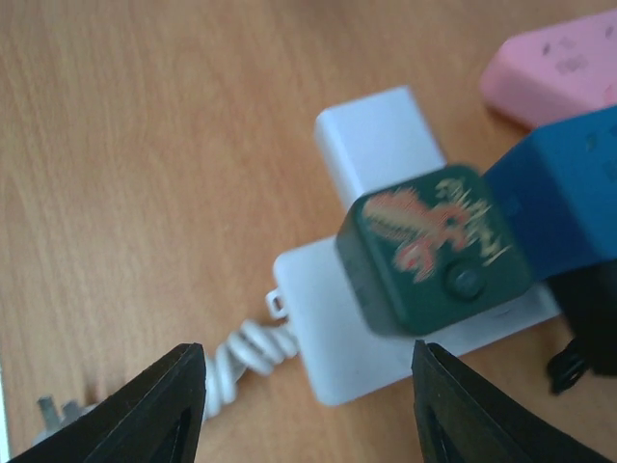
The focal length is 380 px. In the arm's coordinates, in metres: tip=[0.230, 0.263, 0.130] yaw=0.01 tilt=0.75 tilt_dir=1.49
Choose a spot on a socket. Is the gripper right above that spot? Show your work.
Socket: pixel (333, 338)
Going straight down, the gripper lands at: (292, 354)
Offset right in the image ≈ 0.019 m
Offset up in the image ≈ 0.008 m
Image right, in the arm's axes = (cos(yaw), sin(yaw)) = (cos(0.01), sin(0.01)) = (1.000, 0.010)
Image up, in the arm's axes = (-sin(yaw), cos(yaw)) = (-0.010, 1.000)
Move = offset right × image right + offset up × image up = 0.019 × (1.000, 0.010) + 0.008 × (-0.010, 1.000) = (0.019, 0.008) m
Goal = tip + move = (0.230, 0.263) + (0.019, 0.008) = (0.249, 0.271) m
Distance to move = √(0.019² + 0.008²) = 0.021 m
Lined up (within 0.02 m)? 0.021 ≥ 0.02, so no
